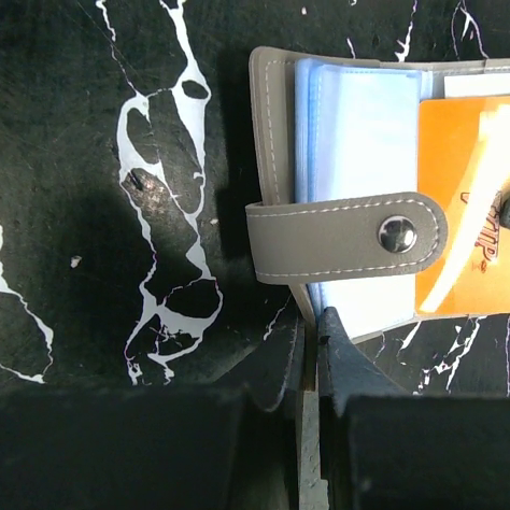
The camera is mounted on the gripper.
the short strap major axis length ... 52 millimeters
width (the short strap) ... 20 millimeters
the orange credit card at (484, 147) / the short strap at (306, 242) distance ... 88 millimeters
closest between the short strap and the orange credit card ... the short strap
